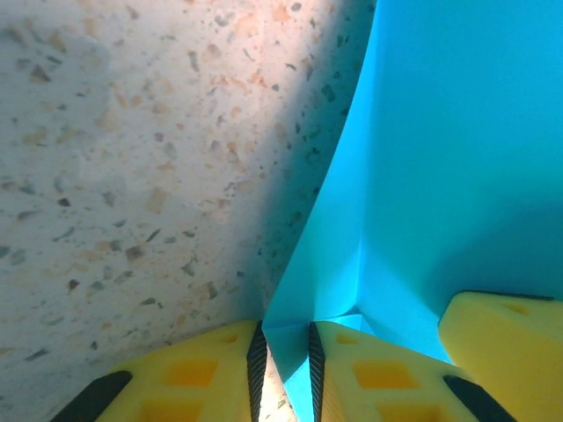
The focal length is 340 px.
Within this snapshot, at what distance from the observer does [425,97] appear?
3.47 inches

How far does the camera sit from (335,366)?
6.6 centimetres

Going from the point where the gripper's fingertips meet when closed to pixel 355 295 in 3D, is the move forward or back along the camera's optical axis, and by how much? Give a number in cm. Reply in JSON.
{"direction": "forward", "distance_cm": 2.4}

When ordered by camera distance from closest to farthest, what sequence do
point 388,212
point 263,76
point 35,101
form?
point 35,101
point 263,76
point 388,212

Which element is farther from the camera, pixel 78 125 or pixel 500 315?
pixel 500 315

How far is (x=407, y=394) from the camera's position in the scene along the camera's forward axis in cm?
5.7

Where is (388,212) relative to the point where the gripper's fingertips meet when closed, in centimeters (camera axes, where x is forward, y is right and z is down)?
(1.0, 3.1, -3.4)

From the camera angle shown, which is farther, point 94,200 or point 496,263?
point 496,263

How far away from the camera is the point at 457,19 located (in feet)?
0.26

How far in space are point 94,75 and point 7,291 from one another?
39 mm

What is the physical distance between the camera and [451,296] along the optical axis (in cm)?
9.9

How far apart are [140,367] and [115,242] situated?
0.080 feet

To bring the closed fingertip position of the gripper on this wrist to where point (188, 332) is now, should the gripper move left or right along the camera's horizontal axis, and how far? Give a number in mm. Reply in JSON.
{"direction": "left", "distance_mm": 23}

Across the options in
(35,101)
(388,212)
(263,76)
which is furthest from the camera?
(388,212)

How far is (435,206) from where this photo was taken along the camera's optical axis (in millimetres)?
95

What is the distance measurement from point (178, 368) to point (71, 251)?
3.1cm

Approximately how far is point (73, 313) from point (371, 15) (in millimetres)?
97

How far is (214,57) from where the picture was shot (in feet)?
0.22

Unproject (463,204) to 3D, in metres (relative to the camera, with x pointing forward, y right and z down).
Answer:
(0.091, 0.048, -0.002)

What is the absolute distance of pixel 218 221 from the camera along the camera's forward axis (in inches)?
3.04

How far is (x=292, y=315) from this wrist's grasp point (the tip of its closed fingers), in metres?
0.006

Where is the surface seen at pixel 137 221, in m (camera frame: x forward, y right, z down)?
(0.066, -0.028, 0.002)

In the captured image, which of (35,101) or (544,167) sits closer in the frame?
(35,101)

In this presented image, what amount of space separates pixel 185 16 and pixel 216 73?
0.01m

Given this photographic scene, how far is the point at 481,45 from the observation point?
0.08 meters

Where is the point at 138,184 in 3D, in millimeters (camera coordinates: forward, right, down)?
(65, -27, -5)

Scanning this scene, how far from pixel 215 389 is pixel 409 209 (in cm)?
7.1
